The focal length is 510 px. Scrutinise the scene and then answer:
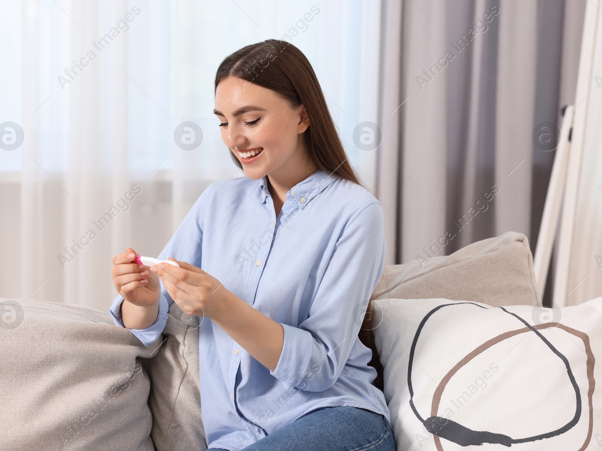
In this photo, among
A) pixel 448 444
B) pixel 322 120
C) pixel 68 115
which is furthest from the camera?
pixel 68 115

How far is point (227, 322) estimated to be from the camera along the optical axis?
874mm

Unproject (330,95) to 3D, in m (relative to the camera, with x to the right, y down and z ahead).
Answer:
(0.12, -0.54, 2.15)

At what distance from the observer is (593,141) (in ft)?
6.70

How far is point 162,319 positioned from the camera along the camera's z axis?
1094mm

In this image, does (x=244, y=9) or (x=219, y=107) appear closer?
(x=219, y=107)

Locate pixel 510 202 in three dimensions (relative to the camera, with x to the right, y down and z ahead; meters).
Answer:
(0.91, -0.10, 2.28)

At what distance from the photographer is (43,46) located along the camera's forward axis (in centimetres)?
191

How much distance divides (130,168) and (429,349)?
145 centimetres

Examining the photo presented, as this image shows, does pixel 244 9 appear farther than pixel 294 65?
Yes

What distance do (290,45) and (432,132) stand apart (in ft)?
4.07

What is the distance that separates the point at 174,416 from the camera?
1083mm

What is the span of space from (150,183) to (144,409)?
3.83 feet

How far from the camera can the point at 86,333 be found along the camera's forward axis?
3.32 ft

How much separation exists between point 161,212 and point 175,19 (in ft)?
2.49

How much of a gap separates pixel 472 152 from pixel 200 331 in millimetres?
1588

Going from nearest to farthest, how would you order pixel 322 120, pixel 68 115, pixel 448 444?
pixel 448 444
pixel 322 120
pixel 68 115

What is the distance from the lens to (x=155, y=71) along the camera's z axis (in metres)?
2.00

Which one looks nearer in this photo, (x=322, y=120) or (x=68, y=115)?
(x=322, y=120)

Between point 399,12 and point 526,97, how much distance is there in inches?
25.7

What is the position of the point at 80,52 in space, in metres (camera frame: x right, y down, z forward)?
(-0.84, -0.66, 1.91)

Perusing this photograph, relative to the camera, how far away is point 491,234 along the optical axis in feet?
7.67

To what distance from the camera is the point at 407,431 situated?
975mm
